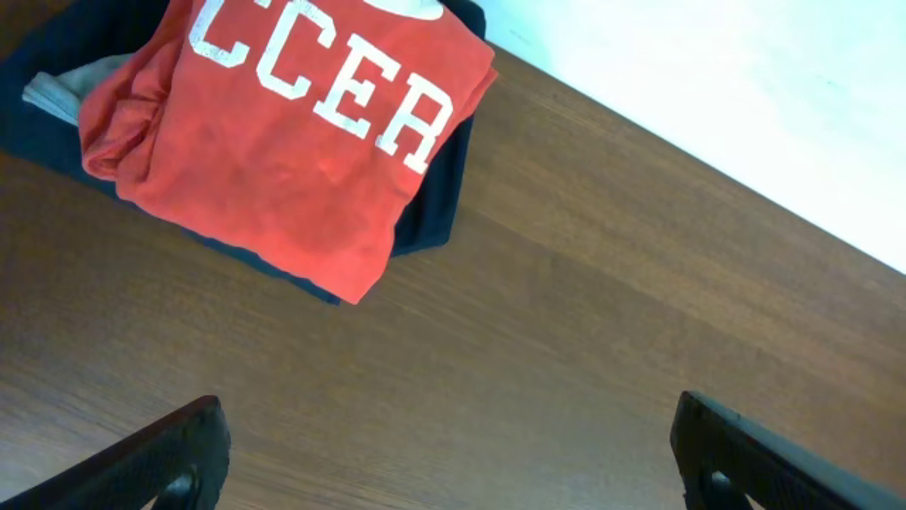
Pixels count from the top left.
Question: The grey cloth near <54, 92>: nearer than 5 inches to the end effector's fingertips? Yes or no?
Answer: no

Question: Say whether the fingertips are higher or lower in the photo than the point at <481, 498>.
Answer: higher

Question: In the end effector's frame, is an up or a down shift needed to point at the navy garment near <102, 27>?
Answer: up

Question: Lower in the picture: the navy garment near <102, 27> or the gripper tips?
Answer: the gripper tips

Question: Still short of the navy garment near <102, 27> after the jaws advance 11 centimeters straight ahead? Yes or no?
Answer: yes

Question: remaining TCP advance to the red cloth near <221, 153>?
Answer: about 18.4 centimeters

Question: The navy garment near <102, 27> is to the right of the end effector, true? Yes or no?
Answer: no

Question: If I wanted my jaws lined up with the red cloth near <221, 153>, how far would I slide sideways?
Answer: 13.0 centimeters to the left

